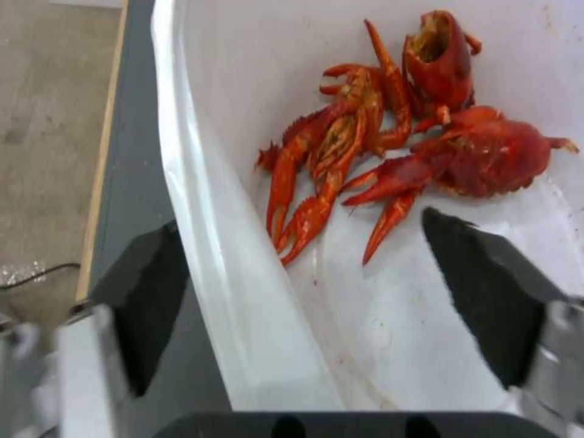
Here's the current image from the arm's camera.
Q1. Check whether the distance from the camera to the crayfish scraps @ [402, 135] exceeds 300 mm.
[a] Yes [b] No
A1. [b]

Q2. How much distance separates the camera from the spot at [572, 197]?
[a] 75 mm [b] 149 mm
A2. [b]

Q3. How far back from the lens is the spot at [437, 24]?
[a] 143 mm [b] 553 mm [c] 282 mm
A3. [a]

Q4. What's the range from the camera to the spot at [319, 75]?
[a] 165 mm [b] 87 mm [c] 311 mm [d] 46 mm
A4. [a]

